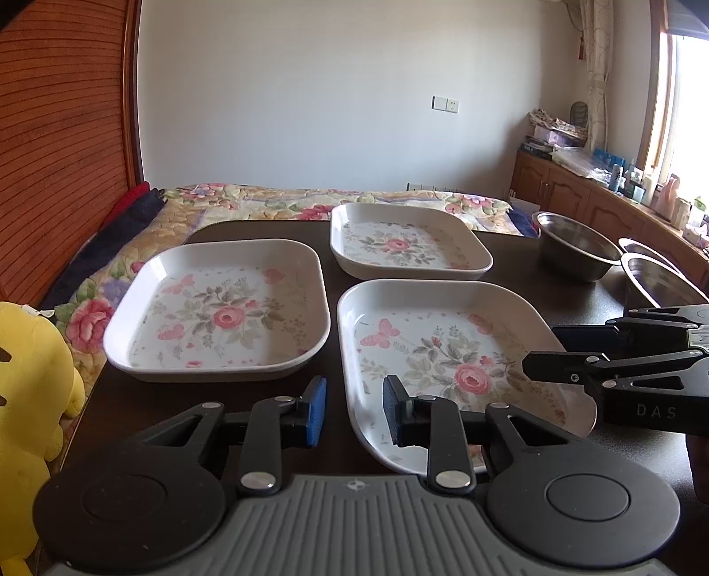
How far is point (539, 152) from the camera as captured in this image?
1757 mm

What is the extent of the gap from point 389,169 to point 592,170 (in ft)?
4.142

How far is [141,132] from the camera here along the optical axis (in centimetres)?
155.8

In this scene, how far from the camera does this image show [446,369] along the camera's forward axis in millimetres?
199

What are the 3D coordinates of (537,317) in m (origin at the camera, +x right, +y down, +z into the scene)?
(0.131, 0.007, 0.216)

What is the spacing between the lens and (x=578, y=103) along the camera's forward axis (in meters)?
1.626

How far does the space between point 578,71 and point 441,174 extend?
1.462m

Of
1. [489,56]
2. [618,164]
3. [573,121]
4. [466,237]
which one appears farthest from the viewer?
[573,121]

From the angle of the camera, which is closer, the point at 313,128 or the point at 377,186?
the point at 313,128

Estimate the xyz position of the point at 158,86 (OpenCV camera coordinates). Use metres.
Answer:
(-1.230, -1.366, 1.407)

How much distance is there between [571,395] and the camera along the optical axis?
17.1cm

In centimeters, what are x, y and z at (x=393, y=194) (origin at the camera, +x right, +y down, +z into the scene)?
(14.4, -46.3, 129.3)

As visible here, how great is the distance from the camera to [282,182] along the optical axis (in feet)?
6.403

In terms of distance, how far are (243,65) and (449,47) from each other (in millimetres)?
1253

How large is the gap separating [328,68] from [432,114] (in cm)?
70.8

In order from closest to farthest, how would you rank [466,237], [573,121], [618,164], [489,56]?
1. [466,237]
2. [618,164]
3. [489,56]
4. [573,121]

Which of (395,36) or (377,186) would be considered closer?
(395,36)

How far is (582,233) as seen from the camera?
0.361 m

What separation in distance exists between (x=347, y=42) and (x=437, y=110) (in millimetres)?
709

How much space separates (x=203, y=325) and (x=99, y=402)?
0.092 meters

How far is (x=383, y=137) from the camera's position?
1.855 metres

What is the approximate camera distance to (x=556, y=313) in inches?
10.55

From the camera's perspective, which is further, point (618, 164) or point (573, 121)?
point (573, 121)
